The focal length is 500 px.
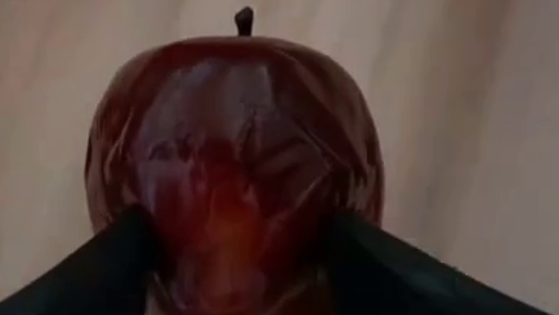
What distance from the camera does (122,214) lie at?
3.92 inches

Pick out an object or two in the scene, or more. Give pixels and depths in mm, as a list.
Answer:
- dark red apple (234,162): 96 mm

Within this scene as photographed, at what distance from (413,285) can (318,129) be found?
4.1 centimetres

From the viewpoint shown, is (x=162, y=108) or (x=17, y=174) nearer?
(x=162, y=108)

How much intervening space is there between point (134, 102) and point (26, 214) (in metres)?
0.118

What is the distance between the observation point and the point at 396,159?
223 millimetres

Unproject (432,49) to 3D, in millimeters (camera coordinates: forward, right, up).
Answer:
(235, 67, 48)

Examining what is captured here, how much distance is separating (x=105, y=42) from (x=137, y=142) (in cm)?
12.7

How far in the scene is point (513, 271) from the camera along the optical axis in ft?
0.733

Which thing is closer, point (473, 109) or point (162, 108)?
point (162, 108)

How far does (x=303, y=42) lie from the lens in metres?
0.225

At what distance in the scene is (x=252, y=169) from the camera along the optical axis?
0.319ft

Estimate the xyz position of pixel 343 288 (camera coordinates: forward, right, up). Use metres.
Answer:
(0.098, 0.012, -0.025)

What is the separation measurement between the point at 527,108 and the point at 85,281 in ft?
0.721

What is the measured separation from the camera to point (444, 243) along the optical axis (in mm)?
221

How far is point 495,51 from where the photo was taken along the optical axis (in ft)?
0.786

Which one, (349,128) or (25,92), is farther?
(25,92)

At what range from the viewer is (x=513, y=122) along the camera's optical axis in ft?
0.771
